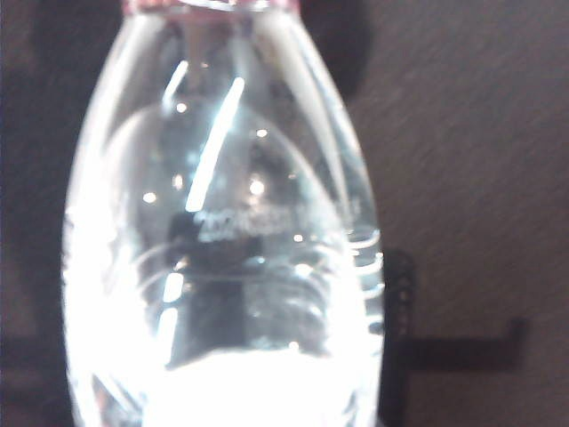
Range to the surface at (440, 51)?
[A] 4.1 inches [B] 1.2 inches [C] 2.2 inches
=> A
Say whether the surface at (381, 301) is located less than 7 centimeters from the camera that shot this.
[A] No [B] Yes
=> A
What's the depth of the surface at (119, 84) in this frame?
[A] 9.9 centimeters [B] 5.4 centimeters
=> A
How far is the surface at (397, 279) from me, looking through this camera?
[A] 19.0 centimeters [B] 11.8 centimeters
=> B
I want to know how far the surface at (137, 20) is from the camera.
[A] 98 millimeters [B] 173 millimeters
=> A
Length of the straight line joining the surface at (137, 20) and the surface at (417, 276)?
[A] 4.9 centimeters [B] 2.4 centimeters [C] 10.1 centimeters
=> C
